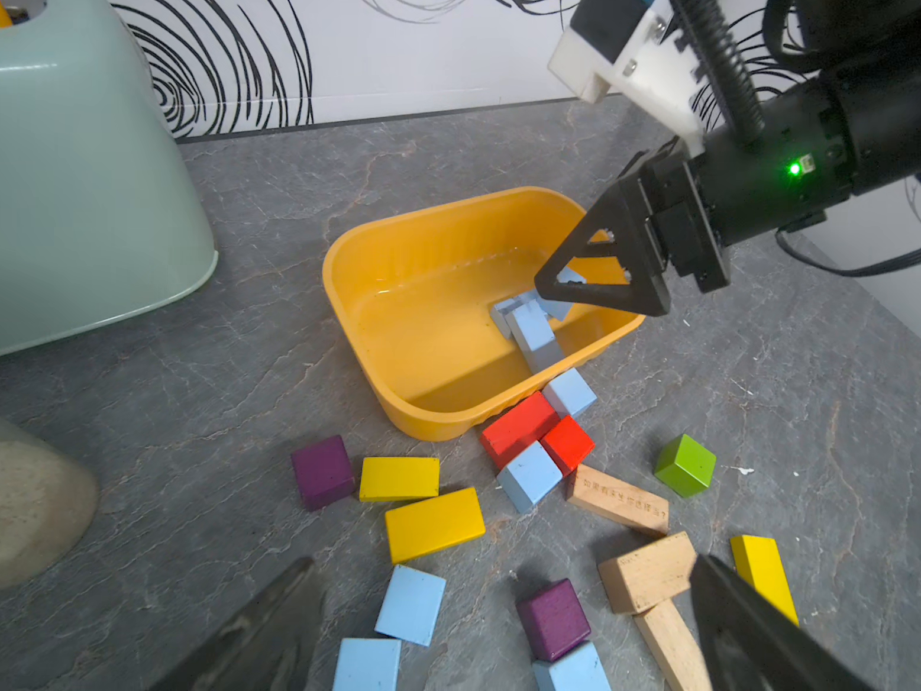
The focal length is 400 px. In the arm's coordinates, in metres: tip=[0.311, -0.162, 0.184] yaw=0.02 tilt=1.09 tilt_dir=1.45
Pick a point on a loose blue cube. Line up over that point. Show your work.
Loose blue cube: pixel (411, 606)
Where the gripper would land: (432, 603)
Error right in the picture ≈ -0.010 m
Error up in the picture ≈ -0.002 m
Picture right, in the arm's axes = (cos(yaw), sin(yaw)) = (cos(0.02), sin(0.02)) = (1.000, 0.020)
Picture up, in the arm's axes = (-sin(yaw), cos(yaw)) = (-0.020, 1.000)
Move = error right × picture right + error up × picture up = -0.010 × (1.000, 0.020) + (-0.002) × (-0.020, 1.000) = (-0.010, -0.002) m
New position = tip + move = (0.311, -0.162) + (-0.010, -0.002) = (0.301, -0.164) m
Length of the move = √((-0.010)² + (-0.002)²) = 0.010 m
Lined up already (within 0.02 m)? 0.010 < 0.02, so yes
